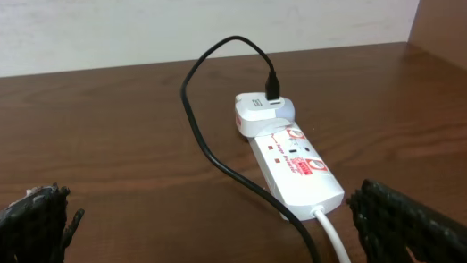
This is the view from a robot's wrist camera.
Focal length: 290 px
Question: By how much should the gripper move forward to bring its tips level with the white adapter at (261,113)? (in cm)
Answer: 23.3 centimetres

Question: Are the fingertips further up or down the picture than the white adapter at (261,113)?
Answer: Down

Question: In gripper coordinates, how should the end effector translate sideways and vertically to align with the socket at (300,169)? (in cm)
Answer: Right 9.9 centimetres; down 11.3 centimetres

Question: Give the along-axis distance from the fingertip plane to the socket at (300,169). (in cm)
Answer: 17.2 centimetres

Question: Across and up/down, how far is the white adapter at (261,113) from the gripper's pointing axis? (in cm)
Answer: Right 6.6 centimetres; down 7.8 centimetres

